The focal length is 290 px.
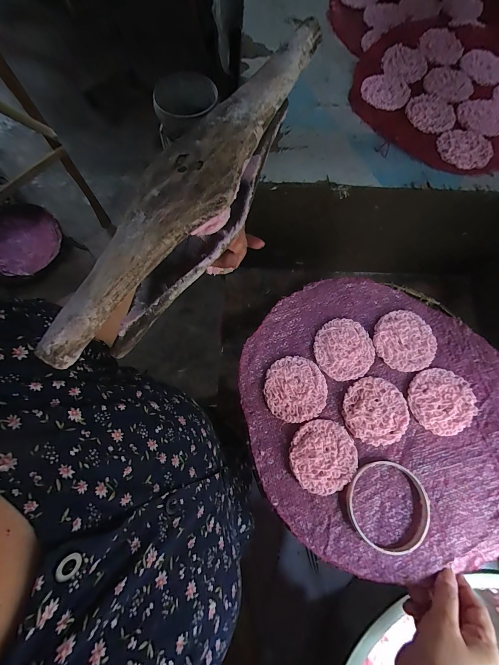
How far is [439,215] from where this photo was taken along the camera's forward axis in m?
0.478

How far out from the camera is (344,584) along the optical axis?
0.474m

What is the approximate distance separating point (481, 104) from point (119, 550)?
0.762m

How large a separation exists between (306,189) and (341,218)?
0.273 feet

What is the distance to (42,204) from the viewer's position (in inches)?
61.87

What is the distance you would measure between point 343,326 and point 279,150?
297 millimetres

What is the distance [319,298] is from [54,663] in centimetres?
38.3

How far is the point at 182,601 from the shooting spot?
8.65 inches

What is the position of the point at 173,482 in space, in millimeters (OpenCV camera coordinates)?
(-67, 133, 258)

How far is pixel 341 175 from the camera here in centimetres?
44.1

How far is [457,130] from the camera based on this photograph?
18.21 inches

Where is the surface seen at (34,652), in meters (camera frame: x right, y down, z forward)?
(-0.107, 0.159, 0.145)

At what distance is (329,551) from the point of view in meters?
0.310

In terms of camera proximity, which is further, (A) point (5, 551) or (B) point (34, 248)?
(B) point (34, 248)

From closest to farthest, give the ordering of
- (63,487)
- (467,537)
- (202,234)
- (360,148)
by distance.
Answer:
(63,487), (202,234), (467,537), (360,148)

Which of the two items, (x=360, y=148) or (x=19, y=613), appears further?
(x=360, y=148)

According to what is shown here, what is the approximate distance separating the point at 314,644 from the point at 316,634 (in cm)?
1.2

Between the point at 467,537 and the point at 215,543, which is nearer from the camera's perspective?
the point at 215,543

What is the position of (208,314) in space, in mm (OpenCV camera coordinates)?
(-187, -83, 1346)

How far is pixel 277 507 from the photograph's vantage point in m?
0.322

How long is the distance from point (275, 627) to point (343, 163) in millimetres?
727

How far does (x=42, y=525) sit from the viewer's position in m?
0.166

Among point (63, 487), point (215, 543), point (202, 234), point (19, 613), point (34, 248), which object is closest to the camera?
point (19, 613)
